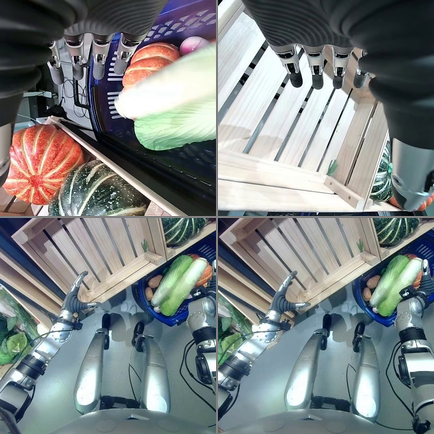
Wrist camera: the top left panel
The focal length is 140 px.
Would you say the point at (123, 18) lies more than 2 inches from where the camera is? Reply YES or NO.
YES

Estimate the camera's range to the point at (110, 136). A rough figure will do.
41 centimeters

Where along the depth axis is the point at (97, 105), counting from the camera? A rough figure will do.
43 centimeters

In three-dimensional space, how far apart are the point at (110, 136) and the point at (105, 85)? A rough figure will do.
15 centimeters

